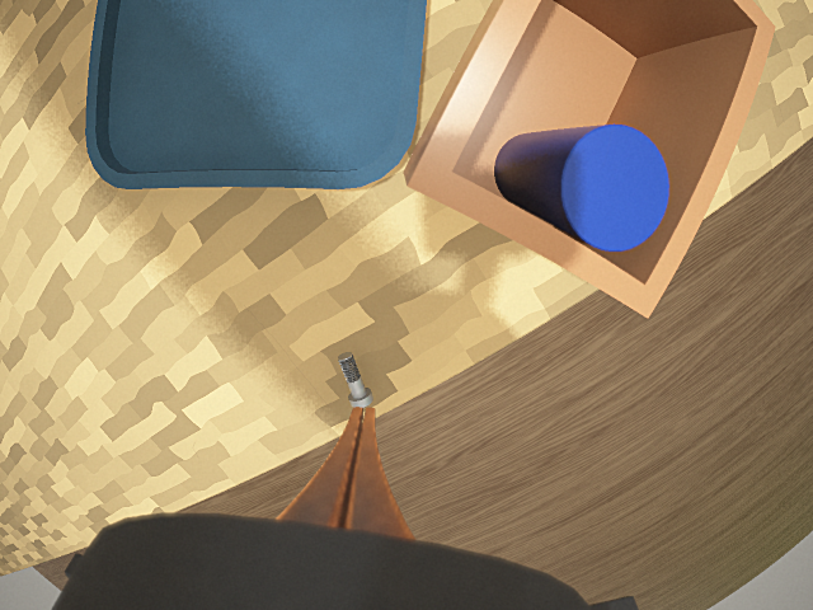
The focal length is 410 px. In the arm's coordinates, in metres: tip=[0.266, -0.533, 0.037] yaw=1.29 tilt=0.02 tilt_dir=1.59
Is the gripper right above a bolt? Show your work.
Bolt: pixel (355, 381)
Where the gripper would land: (377, 307)
Offset right in the image ≈ -0.011 m
Offset up in the image ≈ -0.037 m
Image right, in the arm's axes = (cos(yaw), sin(yaw)) = (cos(1.29), sin(1.29)) = (0.277, 0.961)
Image up, in the arm's axes = (-sin(yaw), cos(yaw)) = (-0.961, 0.277)
Move = offset right × image right + offset up × image up = -0.011 × (0.277, 0.961) + (-0.037) × (-0.961, 0.277) = (0.033, -0.021) m
New position = tip + move = (0.266, -0.533) + (0.033, -0.021) = (0.299, -0.554) m
Distance to move = √(0.033² + (-0.021)²) = 0.039 m
Lined up (within 0.02 m)? 0.039 ≥ 0.02, so no
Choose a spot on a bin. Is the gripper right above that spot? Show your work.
Bin: pixel (598, 79)
Where the gripper would land: (377, 307)
Offset right in the image ≈ 0.098 m
Offset up in the image ≈ 0.115 m
Image right, in the arm's axes = (cos(yaw), sin(yaw)) = (cos(1.29), sin(1.29)) = (0.277, 0.961)
Image up, in the arm's axes = (-sin(yaw), cos(yaw)) = (-0.961, 0.277)
Move = offset right × image right + offset up × image up = 0.098 × (0.277, 0.961) + 0.115 × (-0.961, 0.277) = (-0.083, 0.126) m
New position = tip + move = (0.266, -0.533) + (-0.083, 0.126) = (0.183, -0.407) m
Distance to move = √((-0.083)² + 0.126²) = 0.151 m
Lined up (within 0.02 m)? 0.151 ≥ 0.02, so no
